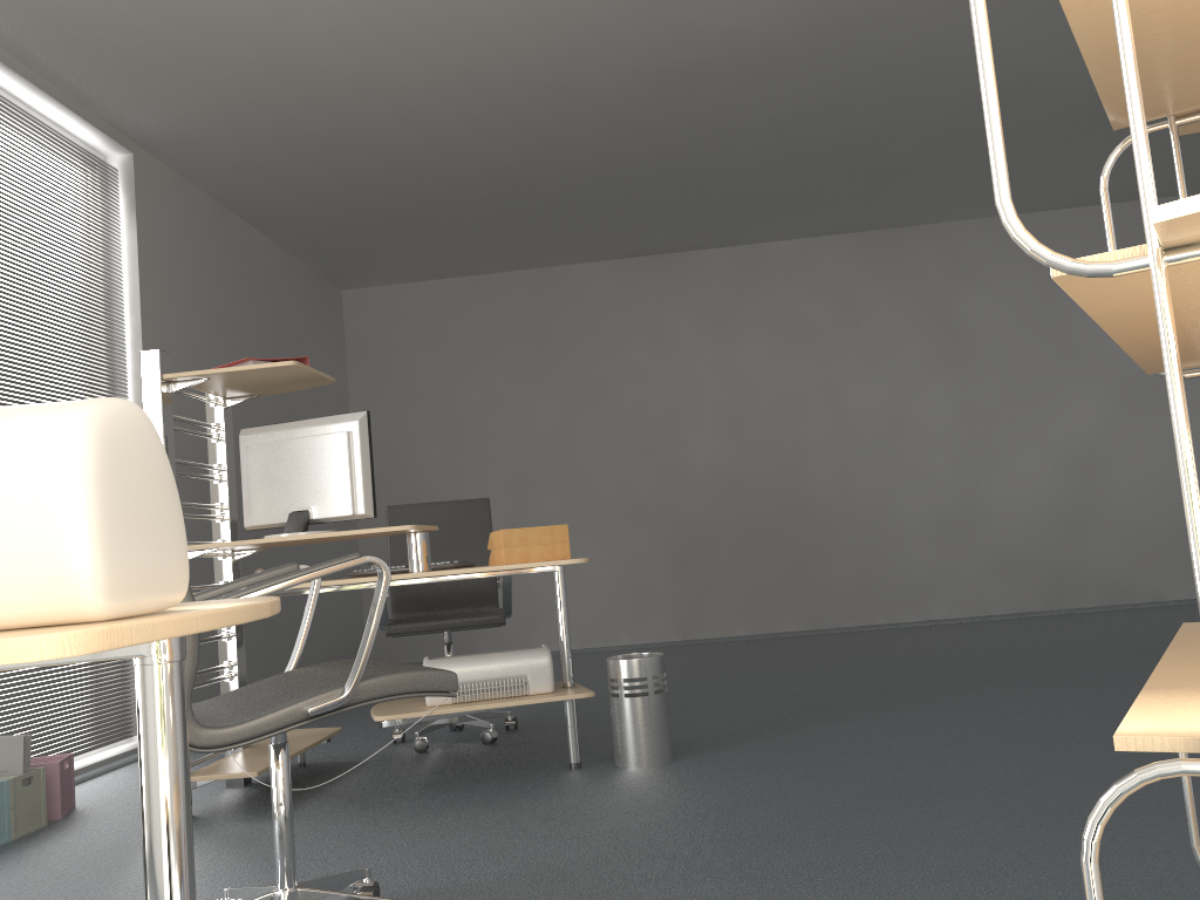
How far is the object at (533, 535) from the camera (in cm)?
359.5
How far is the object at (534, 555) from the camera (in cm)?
359.0
